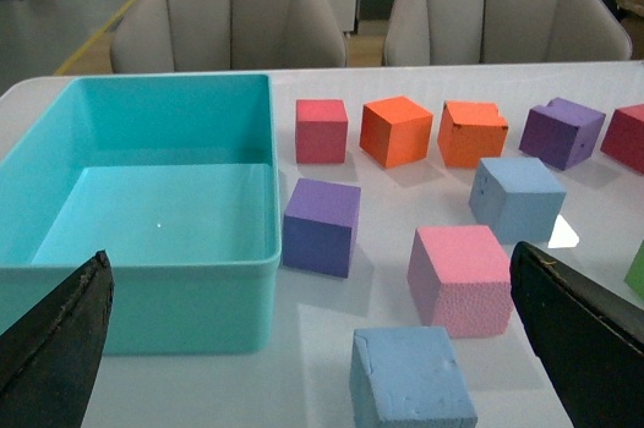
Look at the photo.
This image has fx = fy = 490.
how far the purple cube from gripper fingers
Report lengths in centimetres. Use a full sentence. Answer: The distance separating the purple cube from the fingertips is 31.2 centimetres.
